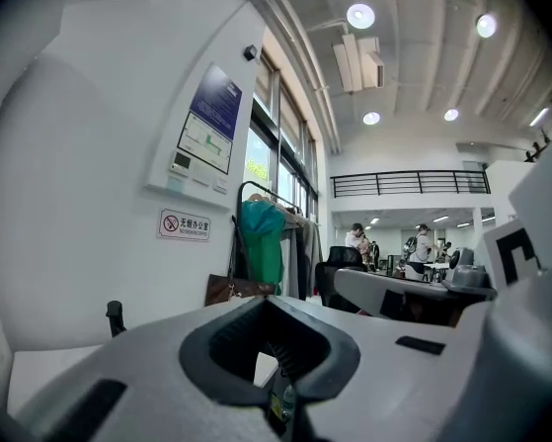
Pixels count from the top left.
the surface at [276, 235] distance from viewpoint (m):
0.9
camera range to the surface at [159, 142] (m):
0.4
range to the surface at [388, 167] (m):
4.7
